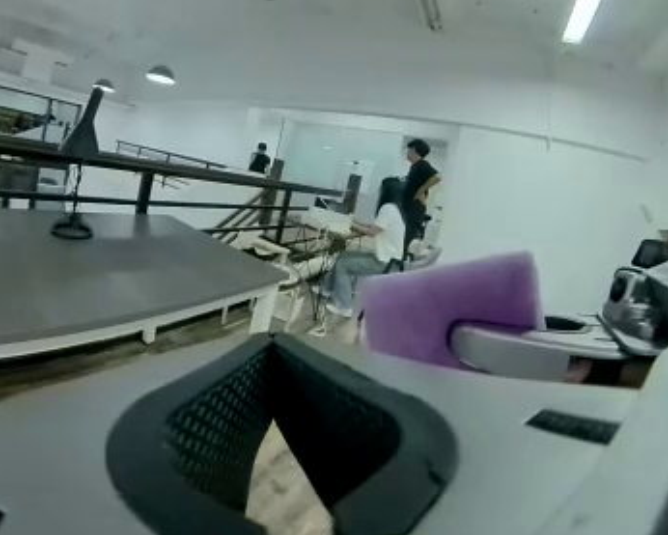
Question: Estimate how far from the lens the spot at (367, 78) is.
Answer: roughly 11.0 feet

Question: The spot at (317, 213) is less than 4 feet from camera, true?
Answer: no

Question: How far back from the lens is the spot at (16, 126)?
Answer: roughly 11.3 feet

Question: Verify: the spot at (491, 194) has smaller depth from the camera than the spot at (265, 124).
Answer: yes

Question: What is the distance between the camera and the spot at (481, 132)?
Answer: roughly 10.4 feet

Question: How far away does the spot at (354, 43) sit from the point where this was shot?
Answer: roughly 10.8 feet

